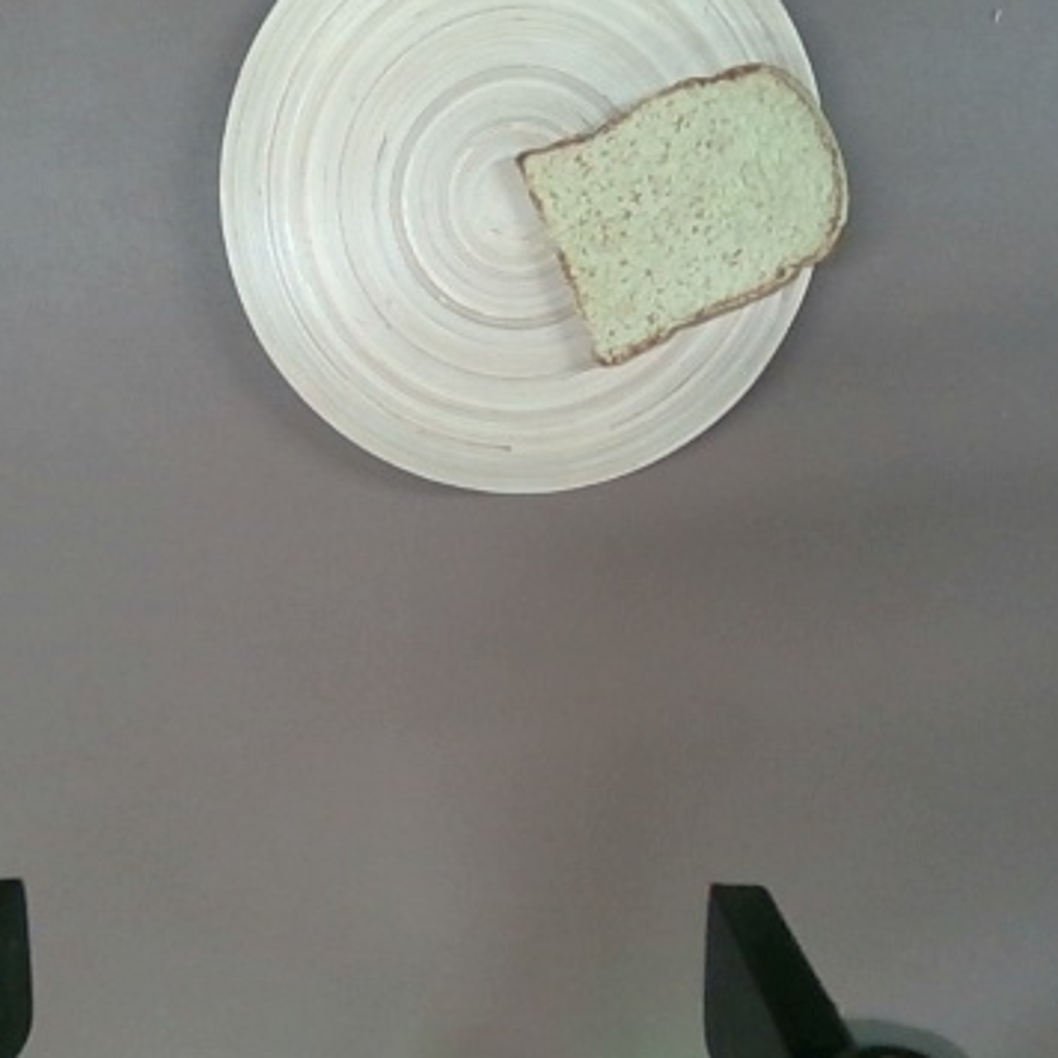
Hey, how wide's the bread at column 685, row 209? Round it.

About 14 cm

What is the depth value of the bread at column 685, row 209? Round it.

About 57 cm

